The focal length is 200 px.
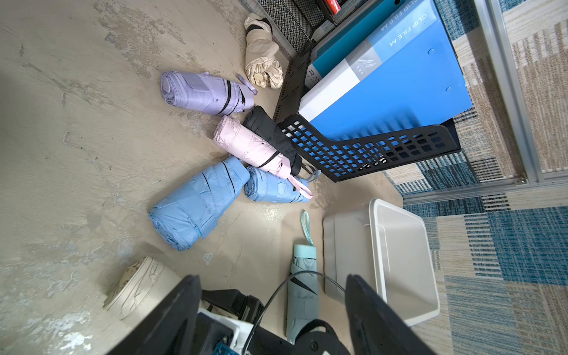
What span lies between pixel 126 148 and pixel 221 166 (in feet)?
0.433

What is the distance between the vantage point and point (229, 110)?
371mm

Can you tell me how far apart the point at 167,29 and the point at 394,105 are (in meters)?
0.445

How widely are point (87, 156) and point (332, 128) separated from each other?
41.3cm

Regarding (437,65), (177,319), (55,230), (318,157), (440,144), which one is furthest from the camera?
(318,157)

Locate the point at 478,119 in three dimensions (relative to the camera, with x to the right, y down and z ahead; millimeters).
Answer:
(599, -147, 582)

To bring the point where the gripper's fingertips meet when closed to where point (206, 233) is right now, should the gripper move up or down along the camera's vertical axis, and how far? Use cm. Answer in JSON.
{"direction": "down", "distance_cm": 3.2}

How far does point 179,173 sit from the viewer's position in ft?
1.030

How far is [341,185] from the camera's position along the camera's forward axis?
0.596m

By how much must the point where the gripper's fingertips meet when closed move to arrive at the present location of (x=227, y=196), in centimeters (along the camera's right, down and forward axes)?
(-7.6, -1.5, 22.1)

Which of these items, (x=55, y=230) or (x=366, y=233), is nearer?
(x=55, y=230)

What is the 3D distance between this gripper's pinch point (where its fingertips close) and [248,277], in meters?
0.281

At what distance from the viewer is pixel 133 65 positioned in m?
0.309

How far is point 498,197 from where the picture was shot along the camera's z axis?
0.702 metres

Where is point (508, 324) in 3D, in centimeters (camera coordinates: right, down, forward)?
(65.2, 39.6, 55.4)

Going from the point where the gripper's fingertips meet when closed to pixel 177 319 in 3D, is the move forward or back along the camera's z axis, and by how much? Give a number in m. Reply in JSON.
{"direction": "back", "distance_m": 0.028}

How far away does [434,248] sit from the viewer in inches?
30.06

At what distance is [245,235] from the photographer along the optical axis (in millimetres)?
359

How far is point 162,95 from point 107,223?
19.5 cm

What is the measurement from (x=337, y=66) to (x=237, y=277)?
38.9 centimetres

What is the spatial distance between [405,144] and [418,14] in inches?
7.98

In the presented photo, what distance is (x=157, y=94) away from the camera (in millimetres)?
321

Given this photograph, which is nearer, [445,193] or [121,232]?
[121,232]

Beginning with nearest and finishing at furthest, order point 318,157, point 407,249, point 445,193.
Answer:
point 318,157, point 407,249, point 445,193

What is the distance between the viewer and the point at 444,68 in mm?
334

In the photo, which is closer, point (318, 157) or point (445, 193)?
point (318, 157)

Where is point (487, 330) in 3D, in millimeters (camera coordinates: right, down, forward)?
(618, 428, 576)
